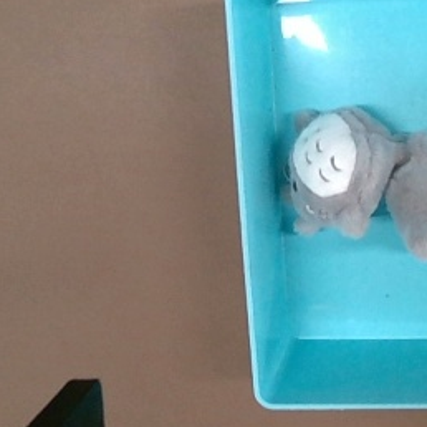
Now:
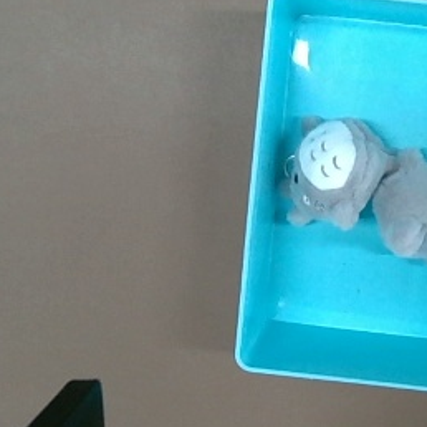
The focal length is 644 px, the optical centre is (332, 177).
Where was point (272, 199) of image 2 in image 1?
[274, 208]
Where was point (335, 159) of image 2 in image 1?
[333, 160]
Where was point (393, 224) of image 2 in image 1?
[410, 224]
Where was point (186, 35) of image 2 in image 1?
[152, 40]
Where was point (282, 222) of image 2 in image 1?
[290, 232]
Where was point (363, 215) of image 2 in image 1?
[377, 216]
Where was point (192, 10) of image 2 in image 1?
[155, 11]
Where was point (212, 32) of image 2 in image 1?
[180, 32]
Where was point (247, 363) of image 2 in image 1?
[268, 399]
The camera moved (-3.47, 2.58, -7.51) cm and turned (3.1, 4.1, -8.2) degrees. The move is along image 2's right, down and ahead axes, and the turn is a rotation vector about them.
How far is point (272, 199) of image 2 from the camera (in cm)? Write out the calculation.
Match in image 1: (274, 208)
Lens distortion: small
With the camera's turn undone = (274, 208) rotated by (-3.1, -4.1, 8.2) degrees = (221, 231)
Disparity in x = 221 − 272 = -51 px
Pixels from centre = 221 − 332 = -111 px
Depth = (focal length × move right − pixels from centre × move ahead) / disparity = (644 × (-3.47) − (-111) × (-7.51)) / (-51) = (-2234.68 − 833.61) / (-51) = -3068.29 / (-51) = 60.2 cm
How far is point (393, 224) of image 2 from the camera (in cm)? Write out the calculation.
Match in image 1: (410, 224)
Lens distortion: small
With the camera's turn undone = (410, 224) rotated by (-3.1, -4.1, 8.2) degrees = (354, 266)
Disparity in y = 266 − 224 = 42 px
Pixels from centre = 266 − 177 = 89 px
Depth = (focal length × move down − pixels from centre × move ahead) / disparity = (644 × 2.58 − 89 × (-7.51)) / 42 = (1661.52 − (-668.39)) / 42 = 2329.91 / 42 = 55.5 cm
